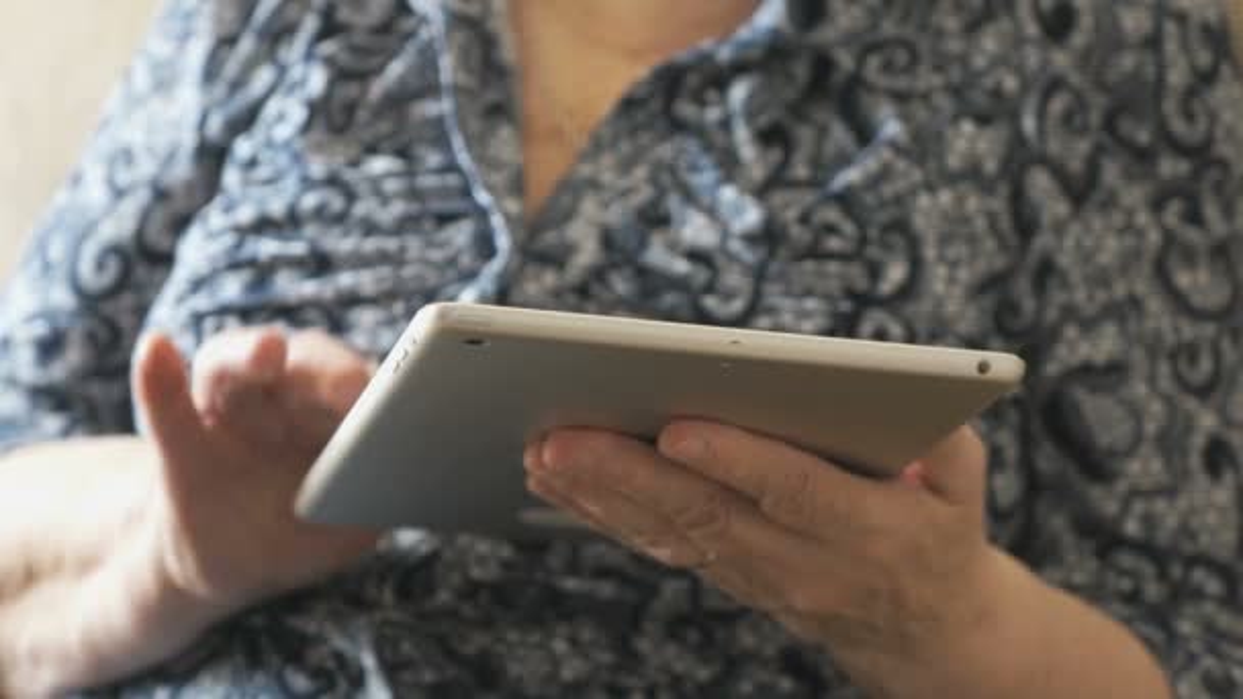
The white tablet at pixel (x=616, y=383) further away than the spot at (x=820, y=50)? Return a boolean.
False
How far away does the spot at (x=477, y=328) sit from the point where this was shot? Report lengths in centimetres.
47.1 cm
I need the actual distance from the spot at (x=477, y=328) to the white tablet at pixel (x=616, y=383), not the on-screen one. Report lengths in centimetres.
4.7 cm
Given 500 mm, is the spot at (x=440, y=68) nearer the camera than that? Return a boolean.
False
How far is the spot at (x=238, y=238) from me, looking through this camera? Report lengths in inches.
28.9 in
